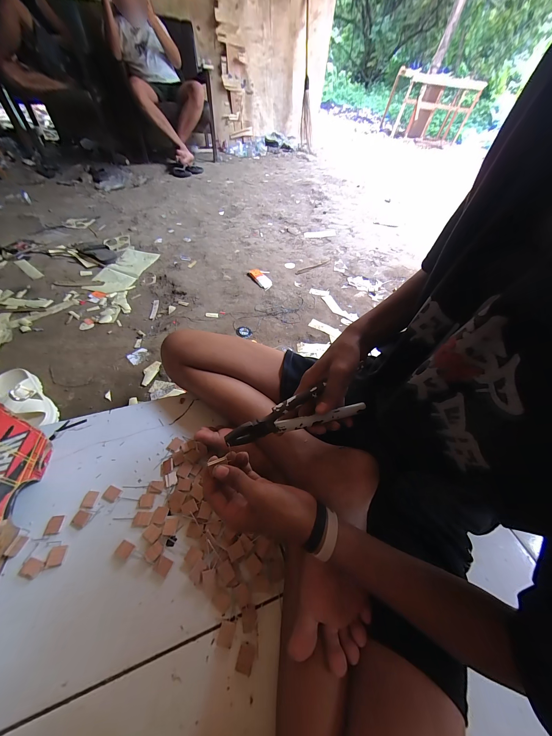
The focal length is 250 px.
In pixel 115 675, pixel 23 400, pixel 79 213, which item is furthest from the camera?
pixel 79 213

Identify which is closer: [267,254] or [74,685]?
[74,685]

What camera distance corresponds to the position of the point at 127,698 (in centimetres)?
28.9

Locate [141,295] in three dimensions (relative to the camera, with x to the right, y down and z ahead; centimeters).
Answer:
(-56.1, -30.4, 102.9)

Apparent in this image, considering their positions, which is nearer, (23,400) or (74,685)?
(74,685)

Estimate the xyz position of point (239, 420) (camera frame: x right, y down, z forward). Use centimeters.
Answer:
(-6.8, 9.9, 46.1)

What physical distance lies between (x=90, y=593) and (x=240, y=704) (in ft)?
0.78

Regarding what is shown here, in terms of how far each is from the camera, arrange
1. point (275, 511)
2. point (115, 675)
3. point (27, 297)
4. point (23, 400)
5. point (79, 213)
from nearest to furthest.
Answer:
point (275, 511), point (115, 675), point (23, 400), point (27, 297), point (79, 213)

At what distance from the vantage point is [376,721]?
0.817ft

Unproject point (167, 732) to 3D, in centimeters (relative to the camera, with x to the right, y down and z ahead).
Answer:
(-12.1, 40.7, 27.6)

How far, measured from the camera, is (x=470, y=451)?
242 millimetres

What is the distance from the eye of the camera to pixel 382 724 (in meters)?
0.25

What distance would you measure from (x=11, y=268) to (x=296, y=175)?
1.99 m

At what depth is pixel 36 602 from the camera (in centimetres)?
33.6

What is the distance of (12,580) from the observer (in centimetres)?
34.4

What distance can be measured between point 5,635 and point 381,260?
58.69 inches

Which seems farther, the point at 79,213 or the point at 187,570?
the point at 79,213

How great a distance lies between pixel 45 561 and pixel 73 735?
0.19m

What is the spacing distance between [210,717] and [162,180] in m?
2.43

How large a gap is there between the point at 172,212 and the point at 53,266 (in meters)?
0.72

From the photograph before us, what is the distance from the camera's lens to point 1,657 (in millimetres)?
306

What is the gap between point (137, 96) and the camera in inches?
65.38

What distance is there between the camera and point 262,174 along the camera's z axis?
200.7 cm
